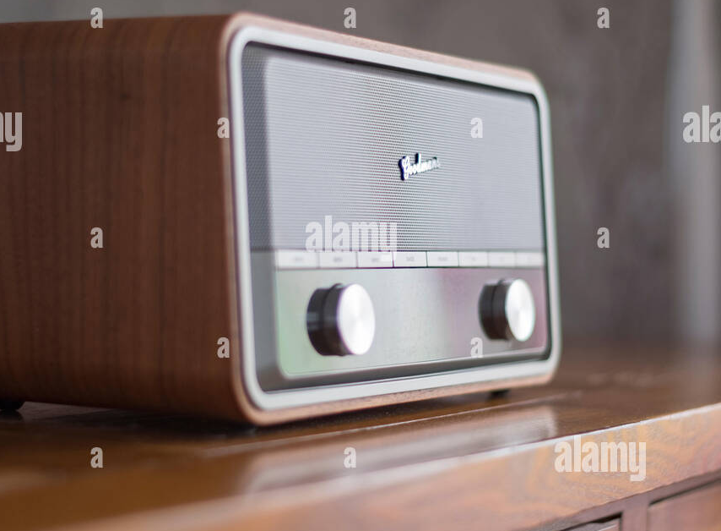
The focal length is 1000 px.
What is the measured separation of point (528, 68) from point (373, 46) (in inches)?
40.3

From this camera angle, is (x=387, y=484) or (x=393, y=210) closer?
(x=387, y=484)

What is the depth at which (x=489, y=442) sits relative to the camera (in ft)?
1.66

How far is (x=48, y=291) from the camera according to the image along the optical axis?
0.53 m

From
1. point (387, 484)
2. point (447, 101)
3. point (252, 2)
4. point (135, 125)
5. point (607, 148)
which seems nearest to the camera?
point (387, 484)

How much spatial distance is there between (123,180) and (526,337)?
299 millimetres

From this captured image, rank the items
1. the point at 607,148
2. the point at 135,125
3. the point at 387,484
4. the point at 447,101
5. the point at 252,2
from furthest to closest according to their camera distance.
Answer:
the point at 607,148 > the point at 252,2 > the point at 447,101 > the point at 135,125 > the point at 387,484

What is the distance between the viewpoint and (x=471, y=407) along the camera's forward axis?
641 millimetres

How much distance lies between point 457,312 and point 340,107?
0.51ft

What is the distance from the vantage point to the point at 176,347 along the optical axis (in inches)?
19.4

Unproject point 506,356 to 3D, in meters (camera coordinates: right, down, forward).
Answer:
(0.10, 0.06, 0.67)

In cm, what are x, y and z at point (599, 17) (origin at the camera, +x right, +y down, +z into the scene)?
(40, -42, 171)

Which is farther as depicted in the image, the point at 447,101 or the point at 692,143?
the point at 692,143

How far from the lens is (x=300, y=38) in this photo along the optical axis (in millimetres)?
536

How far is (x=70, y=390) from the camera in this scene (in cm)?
53

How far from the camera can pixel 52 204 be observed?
533 millimetres

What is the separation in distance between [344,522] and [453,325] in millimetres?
243

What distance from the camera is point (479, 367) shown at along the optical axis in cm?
65

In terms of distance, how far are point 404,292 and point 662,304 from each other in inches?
53.1

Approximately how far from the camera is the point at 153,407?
51 cm

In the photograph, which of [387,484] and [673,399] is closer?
[387,484]

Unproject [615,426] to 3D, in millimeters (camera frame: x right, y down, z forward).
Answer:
(143, 90, 564)

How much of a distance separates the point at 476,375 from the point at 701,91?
1.36 m
